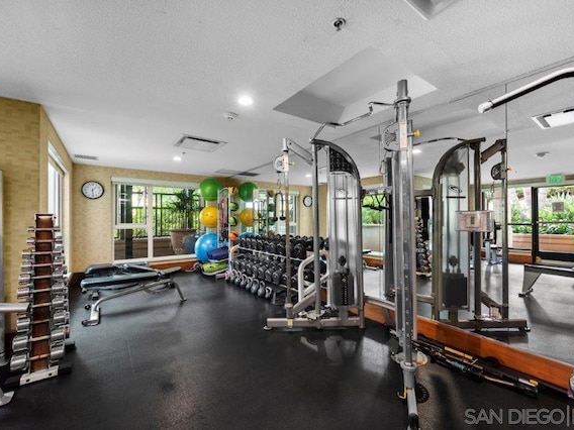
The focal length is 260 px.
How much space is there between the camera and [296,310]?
3.09 metres

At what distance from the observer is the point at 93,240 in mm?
5805

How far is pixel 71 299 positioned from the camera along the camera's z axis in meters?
4.44

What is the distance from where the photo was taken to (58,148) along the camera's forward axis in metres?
3.88

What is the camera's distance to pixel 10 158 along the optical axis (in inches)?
103

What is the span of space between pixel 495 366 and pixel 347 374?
1.26 metres

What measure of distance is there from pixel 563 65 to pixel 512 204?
4.03 ft

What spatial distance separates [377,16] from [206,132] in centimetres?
275

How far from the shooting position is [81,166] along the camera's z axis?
5691 mm

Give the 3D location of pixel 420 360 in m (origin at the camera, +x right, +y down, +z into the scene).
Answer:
(0.88, 0.96, 1.67)

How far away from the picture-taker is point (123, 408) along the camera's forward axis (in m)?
1.84

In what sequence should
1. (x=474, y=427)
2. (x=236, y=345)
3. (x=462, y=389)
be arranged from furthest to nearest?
(x=236, y=345) → (x=462, y=389) → (x=474, y=427)

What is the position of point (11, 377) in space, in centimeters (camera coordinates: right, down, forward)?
(-230, 136, 221)

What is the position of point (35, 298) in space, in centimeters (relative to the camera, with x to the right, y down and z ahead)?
(-214, 71, 225)

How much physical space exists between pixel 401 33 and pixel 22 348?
362cm

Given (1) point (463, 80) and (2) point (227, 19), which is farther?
(1) point (463, 80)

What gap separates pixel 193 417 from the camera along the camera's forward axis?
5.69ft

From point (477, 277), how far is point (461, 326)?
528 millimetres

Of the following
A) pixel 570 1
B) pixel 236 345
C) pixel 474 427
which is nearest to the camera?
pixel 570 1

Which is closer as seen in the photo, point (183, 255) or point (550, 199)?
point (550, 199)

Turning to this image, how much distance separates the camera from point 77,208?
5.63 meters

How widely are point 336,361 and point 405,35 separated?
8.58ft

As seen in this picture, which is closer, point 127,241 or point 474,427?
point 474,427
